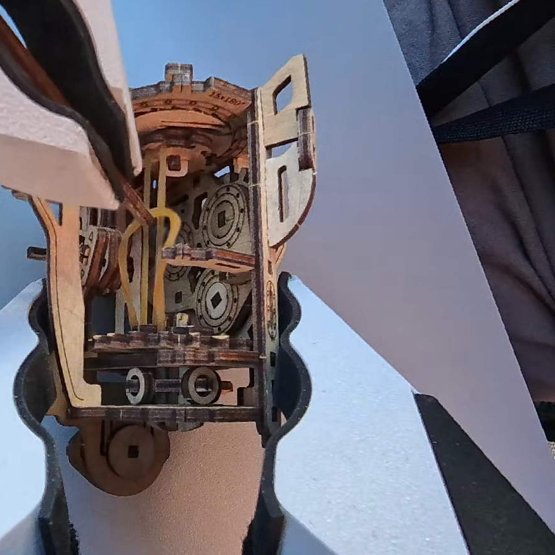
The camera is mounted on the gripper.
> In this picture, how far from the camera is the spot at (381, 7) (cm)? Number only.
24
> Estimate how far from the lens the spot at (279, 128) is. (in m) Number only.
0.13
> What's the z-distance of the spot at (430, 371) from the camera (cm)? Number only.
22
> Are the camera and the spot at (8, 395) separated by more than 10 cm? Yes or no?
no
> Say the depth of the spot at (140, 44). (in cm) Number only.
19
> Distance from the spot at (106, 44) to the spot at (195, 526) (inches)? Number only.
6
